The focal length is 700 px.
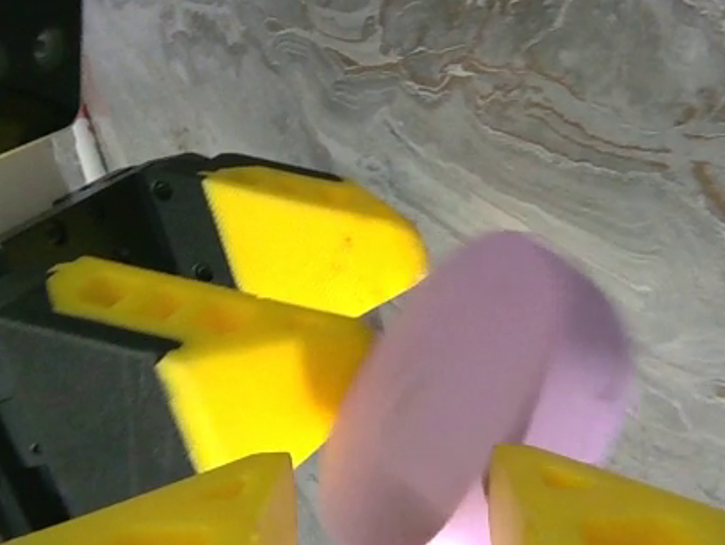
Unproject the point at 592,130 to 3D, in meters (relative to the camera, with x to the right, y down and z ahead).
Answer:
(0.056, -0.034, 0.165)

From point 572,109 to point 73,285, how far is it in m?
0.12

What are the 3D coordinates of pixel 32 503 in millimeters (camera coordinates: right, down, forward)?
(-67, 47, 148)

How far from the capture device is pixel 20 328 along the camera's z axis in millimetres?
122

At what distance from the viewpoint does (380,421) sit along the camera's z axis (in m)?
0.12

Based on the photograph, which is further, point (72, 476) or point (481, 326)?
point (72, 476)

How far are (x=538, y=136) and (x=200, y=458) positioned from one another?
11.5 cm

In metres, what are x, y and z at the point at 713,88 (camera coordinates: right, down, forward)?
(0.073, -0.038, 0.139)

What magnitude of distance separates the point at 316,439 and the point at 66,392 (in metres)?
0.04

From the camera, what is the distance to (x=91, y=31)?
48.8 cm

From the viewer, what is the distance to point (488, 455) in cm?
9.9

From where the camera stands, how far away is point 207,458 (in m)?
0.12

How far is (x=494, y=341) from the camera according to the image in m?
0.11

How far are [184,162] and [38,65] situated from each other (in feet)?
0.16

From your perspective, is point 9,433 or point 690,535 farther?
point 9,433

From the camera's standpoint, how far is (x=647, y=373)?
0.548 ft

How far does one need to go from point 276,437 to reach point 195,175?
88 mm

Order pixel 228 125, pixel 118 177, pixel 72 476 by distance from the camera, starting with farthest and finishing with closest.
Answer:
pixel 228 125 → pixel 118 177 → pixel 72 476

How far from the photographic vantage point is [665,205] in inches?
6.06

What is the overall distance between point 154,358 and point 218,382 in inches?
0.44

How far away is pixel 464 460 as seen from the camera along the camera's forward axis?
0.333 feet

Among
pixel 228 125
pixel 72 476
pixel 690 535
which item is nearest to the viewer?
pixel 690 535

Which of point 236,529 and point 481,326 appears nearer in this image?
point 236,529
